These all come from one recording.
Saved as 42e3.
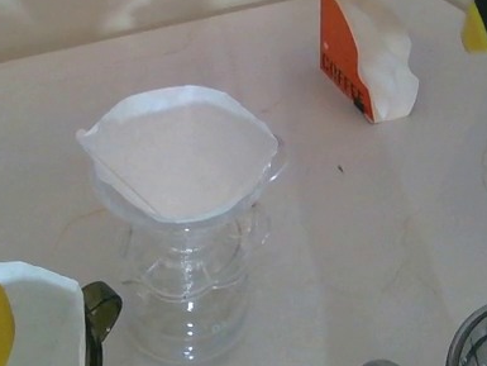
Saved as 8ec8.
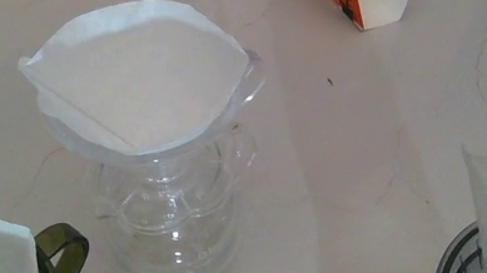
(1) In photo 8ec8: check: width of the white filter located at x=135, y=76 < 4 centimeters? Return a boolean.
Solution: False
